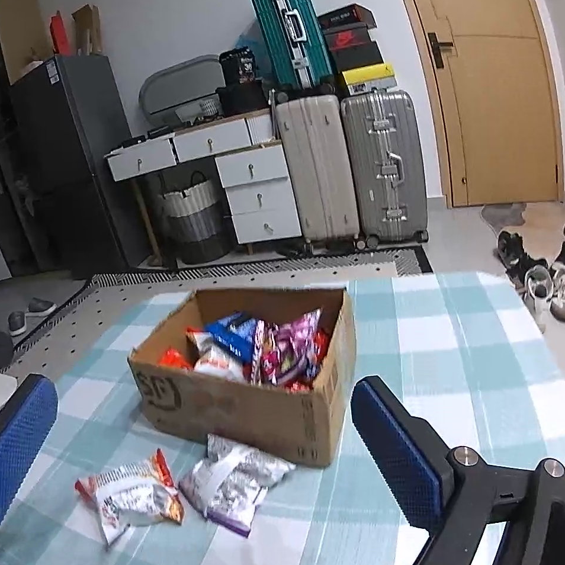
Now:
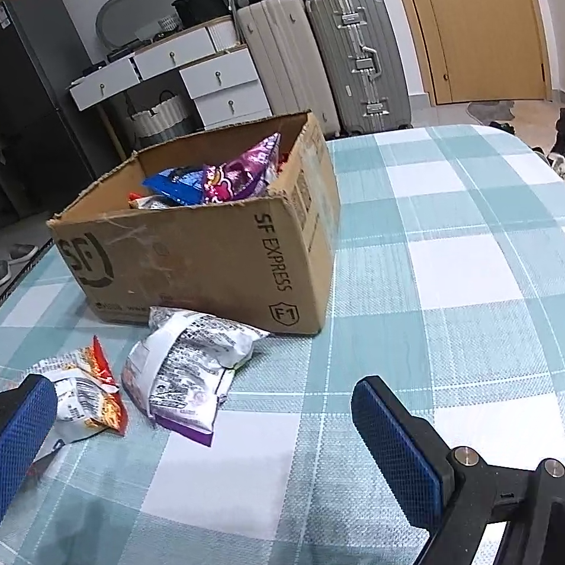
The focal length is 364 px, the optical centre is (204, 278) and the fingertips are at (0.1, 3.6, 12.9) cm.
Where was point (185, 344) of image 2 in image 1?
[238, 471]
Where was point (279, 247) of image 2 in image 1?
[313, 418]
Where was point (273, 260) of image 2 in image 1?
[307, 424]
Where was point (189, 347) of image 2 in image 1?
[240, 473]
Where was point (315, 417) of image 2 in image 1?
[320, 524]
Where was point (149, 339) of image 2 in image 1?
[213, 466]
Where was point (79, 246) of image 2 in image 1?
[156, 381]
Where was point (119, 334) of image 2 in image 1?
[173, 444]
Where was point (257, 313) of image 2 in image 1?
[287, 449]
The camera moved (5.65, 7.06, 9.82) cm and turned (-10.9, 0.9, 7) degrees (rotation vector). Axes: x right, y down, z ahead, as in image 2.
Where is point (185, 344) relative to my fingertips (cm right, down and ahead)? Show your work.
Match in image 1: (238, 471)
Lens distortion: too large to triangulate
Estimated depth: about 23.2 cm
Right of the camera = (x - centre x) * depth / focal length = (185 - 204) * 23.2 / 364 = -1.2 cm
Down from the camera = (y - centre y) * depth / focal length = (344 - 278) * 23.2 / 364 = 4.2 cm
Offset = (right, down, depth) - fingertips = (-1.2, 4.2, 23.2) - (0.1, 3.6, 12.9) = (-1.3, 0.6, 10.3) cm
Would the fingertips close on that exact spot? no
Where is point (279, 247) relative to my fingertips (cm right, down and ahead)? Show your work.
Match in image 1: (313, 418)
Lens distortion: too large to triangulate
Estimated depth: about 21.0 cm
Right of the camera = (x - centre x) * depth / focal length = (279 - 204) * 21.0 / 364 = 4.3 cm
Down from the camera = (y - centre y) * depth / focal length = (247 - 278) * 21.0 / 364 = -1.8 cm
Offset = (right, down, depth) - fingertips = (4.3, -1.8, 21.0) - (0.1, 3.6, 12.9) = (4.2, -5.4, 8.1) cm
Would the fingertips close on that exact spot? no
